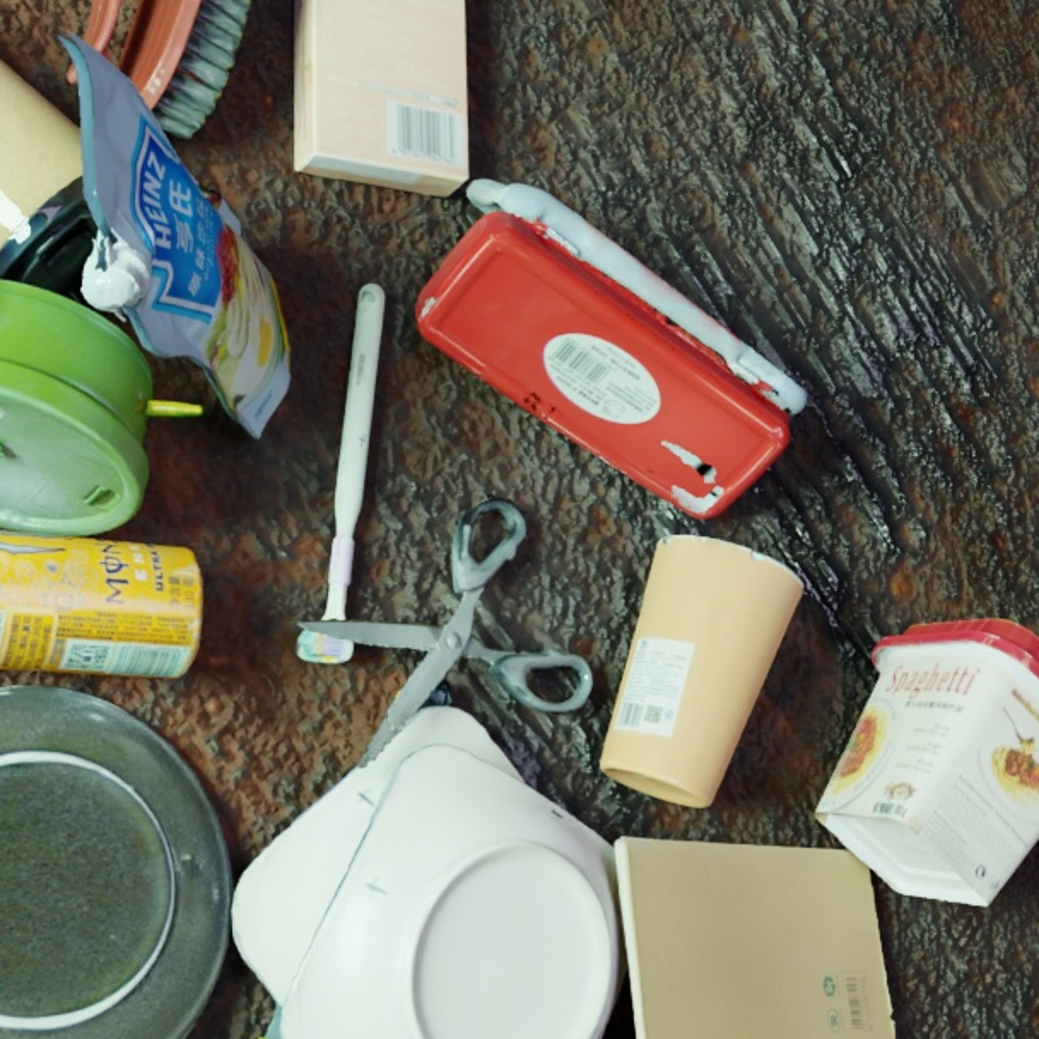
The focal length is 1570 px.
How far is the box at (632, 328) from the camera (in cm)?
80.8
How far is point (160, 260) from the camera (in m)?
0.622
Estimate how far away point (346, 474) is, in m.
0.740
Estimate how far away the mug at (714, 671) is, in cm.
79.1
